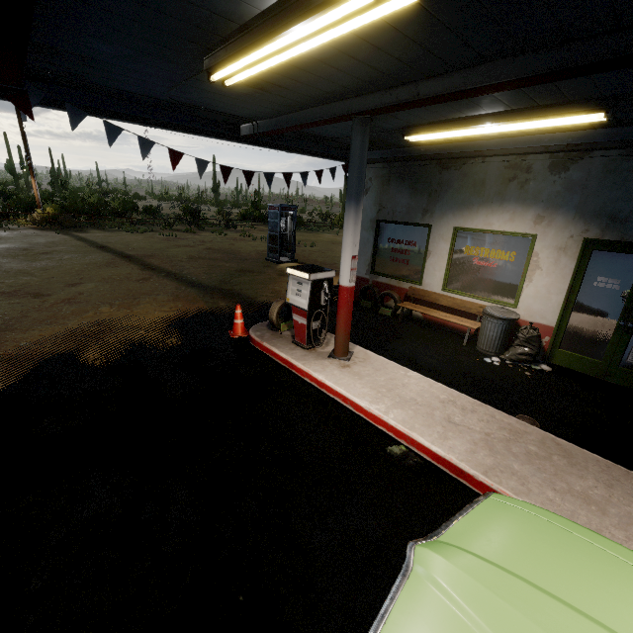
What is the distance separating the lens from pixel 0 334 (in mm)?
6434

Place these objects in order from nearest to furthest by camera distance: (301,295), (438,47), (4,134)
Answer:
(438,47) < (301,295) < (4,134)

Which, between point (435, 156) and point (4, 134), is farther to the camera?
point (4, 134)

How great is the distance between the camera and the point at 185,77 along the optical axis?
13.3ft

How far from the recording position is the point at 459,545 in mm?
2029

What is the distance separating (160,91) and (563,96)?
17.9 feet

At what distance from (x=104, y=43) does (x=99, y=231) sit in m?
21.7

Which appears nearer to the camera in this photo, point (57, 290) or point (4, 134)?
point (57, 290)

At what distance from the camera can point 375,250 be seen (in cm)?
937

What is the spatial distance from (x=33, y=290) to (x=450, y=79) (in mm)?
11395

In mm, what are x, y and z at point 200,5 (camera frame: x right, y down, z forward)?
(-919, -2461, 2504)

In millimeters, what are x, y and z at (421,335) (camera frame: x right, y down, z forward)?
(2553, 468, 7672)

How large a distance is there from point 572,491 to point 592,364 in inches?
158

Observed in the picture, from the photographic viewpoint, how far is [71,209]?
2500 cm

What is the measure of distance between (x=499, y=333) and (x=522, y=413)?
7.18ft

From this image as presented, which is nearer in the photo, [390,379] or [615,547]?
[615,547]

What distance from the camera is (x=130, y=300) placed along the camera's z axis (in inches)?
354

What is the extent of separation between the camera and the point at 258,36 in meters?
2.72

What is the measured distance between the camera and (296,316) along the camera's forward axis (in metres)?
6.12

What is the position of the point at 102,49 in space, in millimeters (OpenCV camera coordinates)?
(-2298, -2860, 3396)

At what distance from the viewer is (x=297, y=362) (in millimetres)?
5633

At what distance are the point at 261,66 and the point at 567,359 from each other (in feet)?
24.1

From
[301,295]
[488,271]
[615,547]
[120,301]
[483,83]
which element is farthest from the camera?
[120,301]
